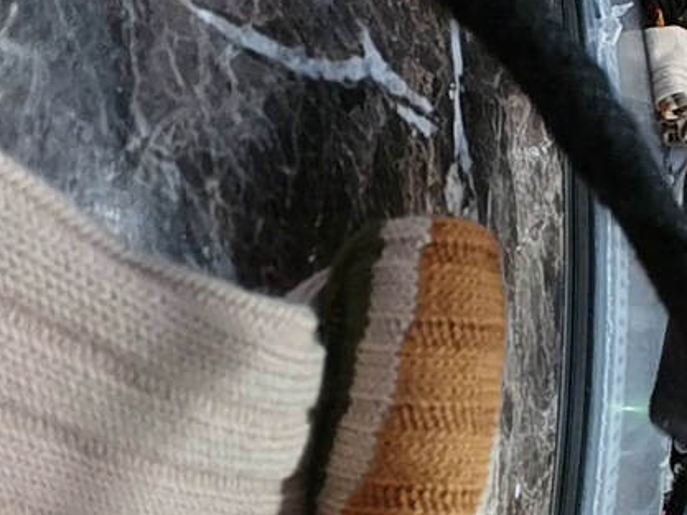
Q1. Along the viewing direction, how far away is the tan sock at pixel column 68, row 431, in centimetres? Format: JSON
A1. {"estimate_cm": 5.8}

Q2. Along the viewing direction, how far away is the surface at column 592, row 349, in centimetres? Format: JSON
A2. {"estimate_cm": 24.8}

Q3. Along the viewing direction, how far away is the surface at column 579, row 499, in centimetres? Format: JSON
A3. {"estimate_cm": 23.6}

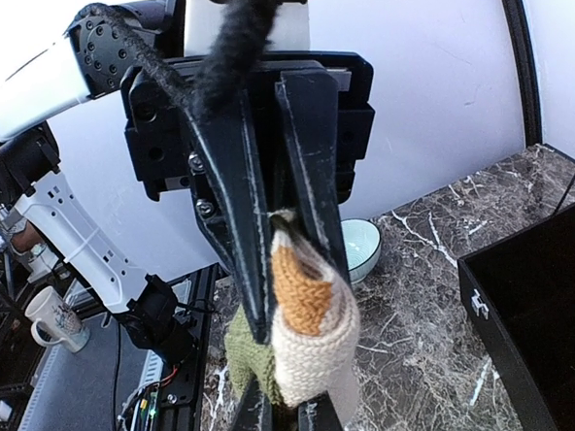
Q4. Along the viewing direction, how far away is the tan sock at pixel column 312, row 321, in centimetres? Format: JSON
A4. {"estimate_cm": 6.8}

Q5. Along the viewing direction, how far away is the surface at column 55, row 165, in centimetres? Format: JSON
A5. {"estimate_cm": 33.2}

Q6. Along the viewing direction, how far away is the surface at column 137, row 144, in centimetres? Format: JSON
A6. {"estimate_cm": 12.8}

